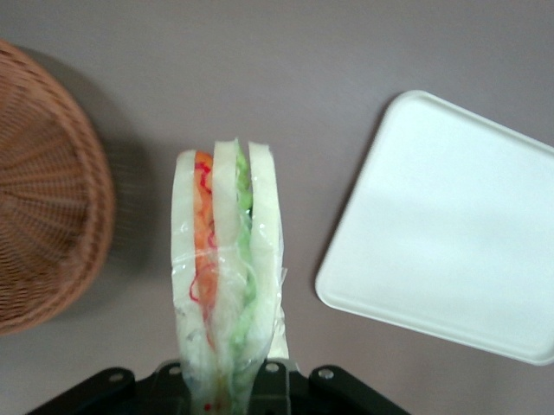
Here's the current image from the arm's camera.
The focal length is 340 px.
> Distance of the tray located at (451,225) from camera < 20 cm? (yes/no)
No.
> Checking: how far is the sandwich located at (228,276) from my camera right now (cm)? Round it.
Maybe 11 cm.
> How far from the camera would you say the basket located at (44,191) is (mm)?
The basket located at (44,191) sits about 337 mm away.
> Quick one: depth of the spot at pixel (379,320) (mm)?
437 mm.
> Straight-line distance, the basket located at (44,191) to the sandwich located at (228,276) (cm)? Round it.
Estimated: 32 cm.
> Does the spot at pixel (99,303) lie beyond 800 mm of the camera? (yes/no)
No.
